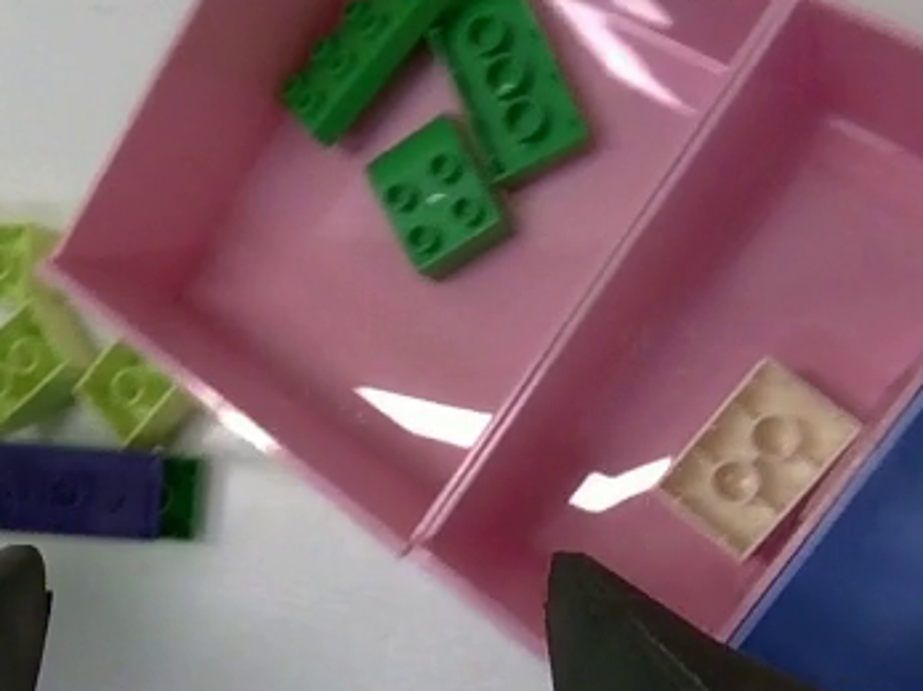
Which way should the wrist camera pan, left or right, to bring the pink tray located at (807,190) to the middle of the image?
(A) right (B) left
A
Hit the pink tray located at (807,190) sideways toward the farthest side edge of the frame. Which way is that, left or right?
(A) left (B) right
A
